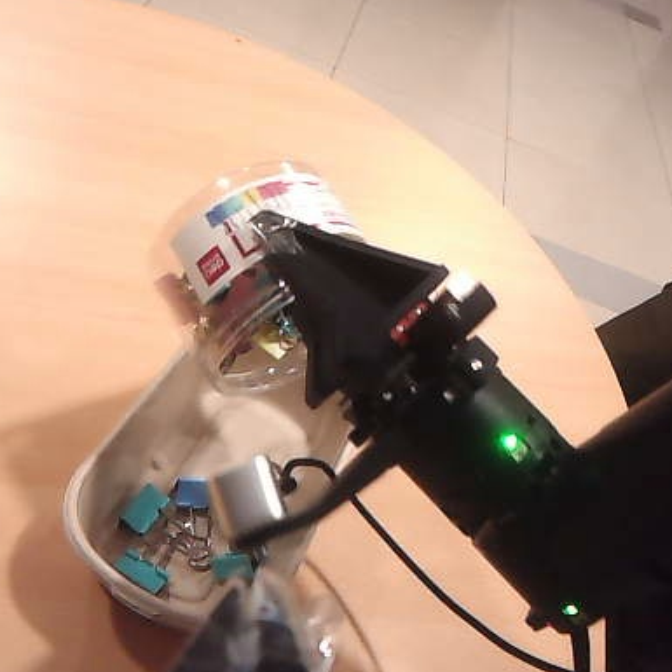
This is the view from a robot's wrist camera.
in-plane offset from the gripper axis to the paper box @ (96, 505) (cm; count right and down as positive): (-10.4, 20.2)
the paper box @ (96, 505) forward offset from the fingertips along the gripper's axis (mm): 228
